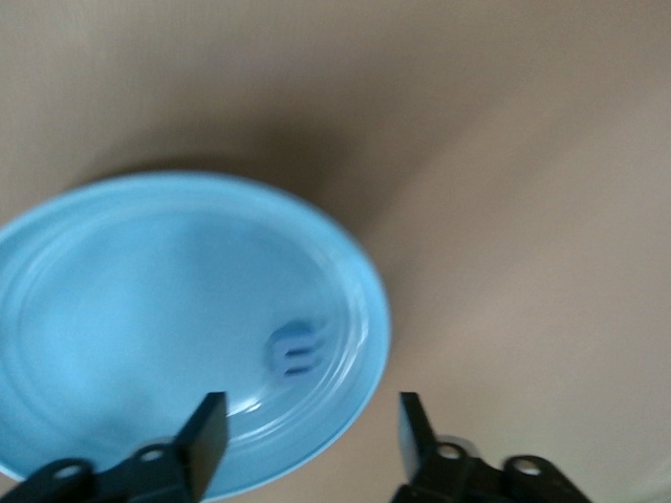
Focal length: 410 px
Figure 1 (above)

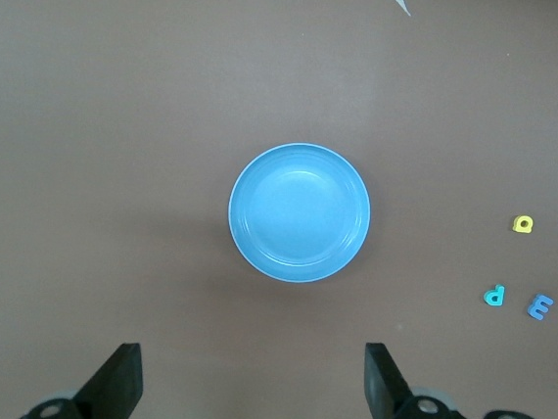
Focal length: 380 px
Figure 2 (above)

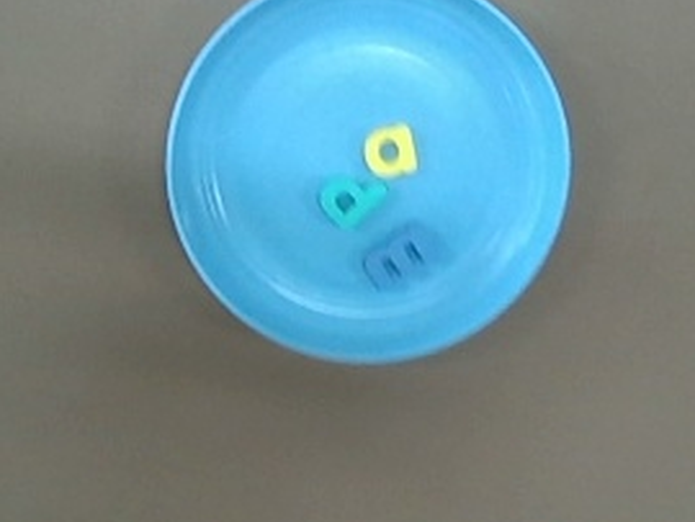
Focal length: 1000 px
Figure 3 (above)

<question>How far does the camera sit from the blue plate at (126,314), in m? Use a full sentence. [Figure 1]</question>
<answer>From where the picture was taken, the blue plate at (126,314) is about 0.192 m away.</answer>
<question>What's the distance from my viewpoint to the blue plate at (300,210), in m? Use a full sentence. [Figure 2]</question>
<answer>The camera depth at the blue plate at (300,210) is 0.546 m.</answer>
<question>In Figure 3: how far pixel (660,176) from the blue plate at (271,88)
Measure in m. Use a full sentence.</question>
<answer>The actual distance between pixel (660,176) and the blue plate at (271,88) is close to 0.207 m.</answer>
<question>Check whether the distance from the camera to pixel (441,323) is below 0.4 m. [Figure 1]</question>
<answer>yes</answer>
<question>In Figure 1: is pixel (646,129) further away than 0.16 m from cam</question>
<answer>yes</answer>
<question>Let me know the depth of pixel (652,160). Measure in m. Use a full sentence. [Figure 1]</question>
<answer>The distance from the camera to pixel (652,160) is 0.247 m.</answer>
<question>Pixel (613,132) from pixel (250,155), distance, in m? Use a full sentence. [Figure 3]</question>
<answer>As the crow flies, pixel (613,132) to pixel (250,155) is 0.186 m.</answer>
